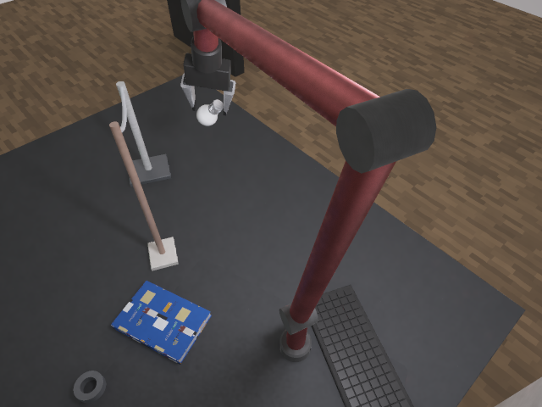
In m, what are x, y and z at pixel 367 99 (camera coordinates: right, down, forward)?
(0.077, -0.083, 0.319)

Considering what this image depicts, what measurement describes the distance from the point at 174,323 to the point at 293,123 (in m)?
2.101

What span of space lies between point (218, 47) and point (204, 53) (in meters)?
0.027

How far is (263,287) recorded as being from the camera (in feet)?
3.258

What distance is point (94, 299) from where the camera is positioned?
97.7 cm

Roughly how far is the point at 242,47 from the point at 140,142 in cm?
74.9

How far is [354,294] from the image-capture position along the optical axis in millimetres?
963

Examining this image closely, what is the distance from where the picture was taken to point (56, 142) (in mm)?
1343

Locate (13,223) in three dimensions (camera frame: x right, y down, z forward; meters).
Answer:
(-0.703, 0.055, 1.128)

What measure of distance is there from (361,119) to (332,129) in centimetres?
254.0

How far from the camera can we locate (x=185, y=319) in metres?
0.920

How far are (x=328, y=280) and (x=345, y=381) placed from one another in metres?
0.386

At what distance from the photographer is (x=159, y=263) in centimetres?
102.4

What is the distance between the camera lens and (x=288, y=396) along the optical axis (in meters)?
0.831

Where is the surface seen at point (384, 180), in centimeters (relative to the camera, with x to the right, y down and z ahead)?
(10.0, -2.0, 35.0)

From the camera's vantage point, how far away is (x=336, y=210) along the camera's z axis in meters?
0.405

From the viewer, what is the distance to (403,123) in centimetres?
29.4

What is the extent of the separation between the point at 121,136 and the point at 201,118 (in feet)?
0.653
